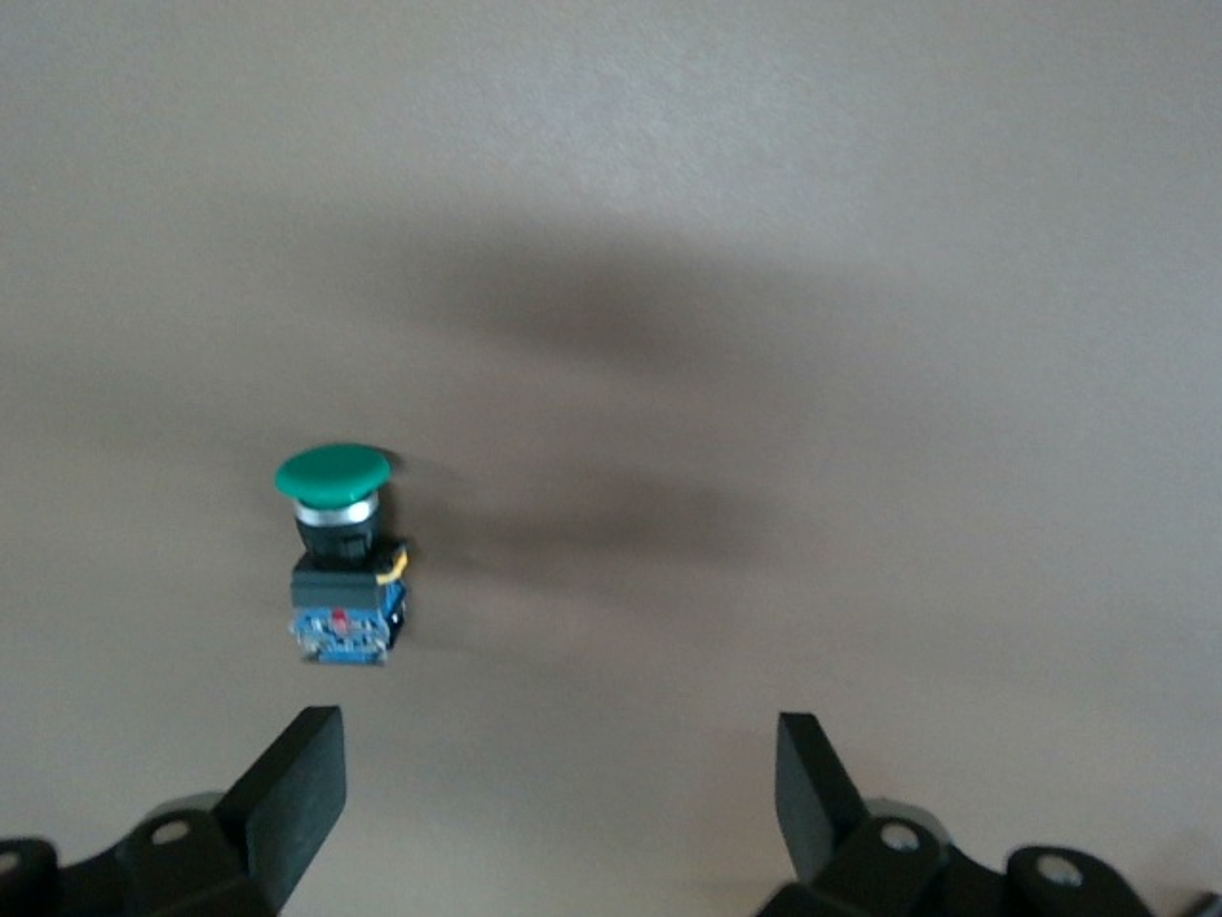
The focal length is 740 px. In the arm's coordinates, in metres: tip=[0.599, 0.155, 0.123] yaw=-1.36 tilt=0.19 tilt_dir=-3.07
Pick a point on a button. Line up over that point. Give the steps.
Button: at (342, 556)
Going straight down, the gripper lands at: (593, 516)
Gap right in the image: about -0.088 m
Gap up in the image: about -0.004 m
Image right, in the arm's axes = (cos(yaw), sin(yaw)) = (cos(-1.36), sin(-1.36)) = (0.209, -0.978)
Image up, in the arm's axes = (-sin(yaw), cos(yaw)) = (0.978, 0.209)
Move = gap right * image right + gap up * image up = -0.088 * (0.209, -0.978) + (-0.004) * (0.978, 0.209) = (-0.022, 0.085) m
Target = tip + move = (0.599, 0.155) + (-0.022, 0.085) = (0.577, 0.240) m
Length of the move = sqrt((-0.022)^2 + 0.085^2) = 0.088 m
Lined up before the move (within 0.02 m)? 0.088 >= 0.02, so no
